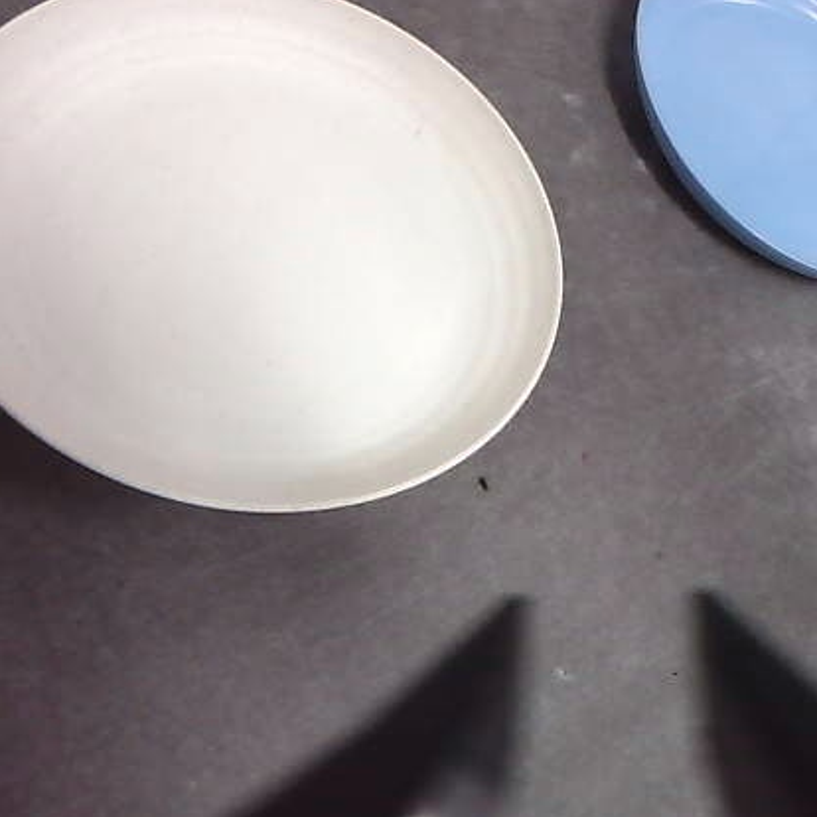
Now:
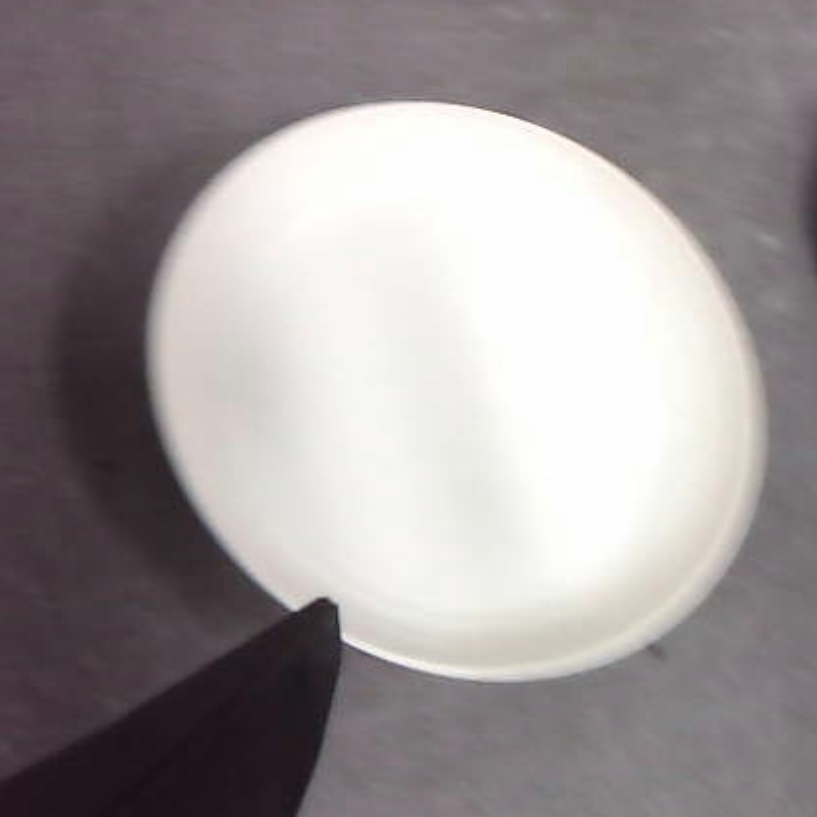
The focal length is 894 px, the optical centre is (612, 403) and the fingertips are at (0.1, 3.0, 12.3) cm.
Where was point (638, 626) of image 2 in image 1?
[455, 456]
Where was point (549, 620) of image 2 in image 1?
[368, 460]
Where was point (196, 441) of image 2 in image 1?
out of view
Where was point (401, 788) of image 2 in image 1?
[234, 631]
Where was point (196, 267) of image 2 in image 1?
out of view
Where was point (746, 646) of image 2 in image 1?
[574, 470]
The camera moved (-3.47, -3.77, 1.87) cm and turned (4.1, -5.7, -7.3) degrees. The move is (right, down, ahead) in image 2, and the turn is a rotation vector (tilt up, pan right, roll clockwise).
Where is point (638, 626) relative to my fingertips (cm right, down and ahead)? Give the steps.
In image 1: (455, 456)
Lens distortion: small
Without the rotation = (455, 456) rotated by (-4.1, 5.7, 7.3) degrees = (535, 505)
Shift in y = 505 - 626 = -121 px
Pixels from centre = 505 - 403 = 102 px
Depth = (focal length × move down - pixels from centre × move ahead) / shift = (894 × (-3.77) - 102 × 1.87) / (-121) = (-3370.38 - 190.74) / (-121) = -3561.12 / (-121) = 29.4 cm
Right of the camera = (x - centre x) × depth / focal length = (638 - 612) × 29.4 / 894 = 0.9 cm
Down from the camera = (y - centre y) × depth / focal length = (626 - 403) × 29.4 / 894 = 7.3 cm
From the fingertips = (right, down, depth) - fingertips = (0.9, 7.3, 29.4) - (0.1, 3.0, 12.3) = (0.8, 4.3, 17.1) cm
Would closing now pinch that exact spot? no
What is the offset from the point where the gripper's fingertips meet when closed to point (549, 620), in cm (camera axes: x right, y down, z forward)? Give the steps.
In image 1: (368, 460)
Lens distortion: small
Without the rotation = (368, 460) rotated by (-4.1, 5.7, 7.3) degrees = (451, 497)
Shift in y = 497 - 620 = -123 px
Pixels from centre = 497 - 403 = 94 px
Depth = (focal length × move down - pixels from centre × move ahead) / shift = (894 × (-3.77) - 94 × 1.87) / (-123) = (-3370.38 - 175.78) / (-123) = -3546.16 / (-123) = 28.8 cm
Right of the camera = (x - centre x) × depth / focal length = (549 - 612) × 28.8 / 894 = -2.0 cm
Down from the camera = (y - centre y) × depth / focal length = (620 - 403) × 28.8 / 894 = 7.0 cm
From the fingertips = (right, down, depth) - fingertips = (-2.0, 7.0, 28.8) - (0.1, 3.0, 12.3) = (-2.1, 4.0, 16.5) cm
Would closing now pinch that exact spot? no
